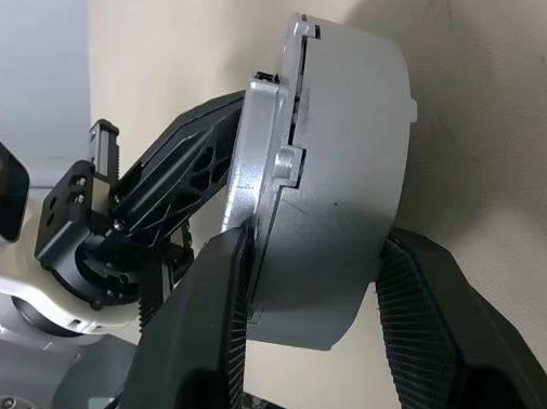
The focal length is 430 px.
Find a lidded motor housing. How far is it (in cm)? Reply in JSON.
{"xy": [334, 180], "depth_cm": 8.1}
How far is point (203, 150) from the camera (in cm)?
14.1
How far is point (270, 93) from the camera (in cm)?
9.4
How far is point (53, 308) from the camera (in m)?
0.162
